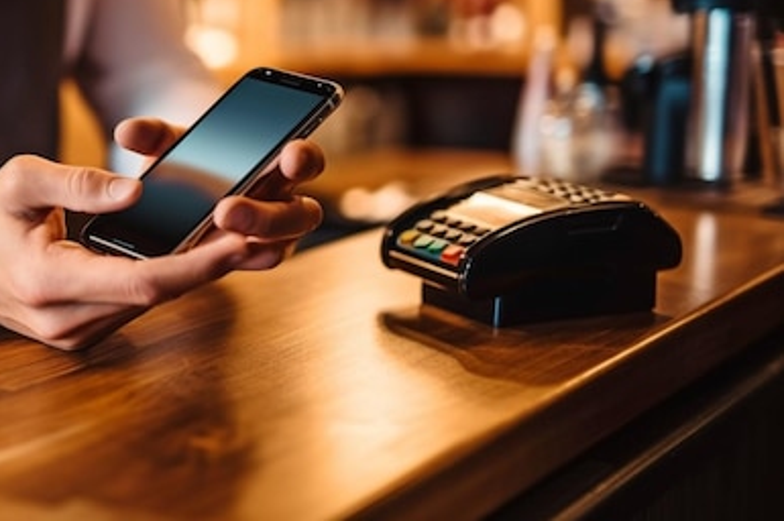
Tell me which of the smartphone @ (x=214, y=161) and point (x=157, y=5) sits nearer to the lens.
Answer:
smartphone @ (x=214, y=161)
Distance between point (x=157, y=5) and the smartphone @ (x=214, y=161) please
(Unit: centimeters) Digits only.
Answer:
58.1
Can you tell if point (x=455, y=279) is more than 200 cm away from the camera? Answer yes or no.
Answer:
No.
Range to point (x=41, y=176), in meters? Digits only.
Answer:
1.049
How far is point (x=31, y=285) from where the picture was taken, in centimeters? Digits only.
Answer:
106.8
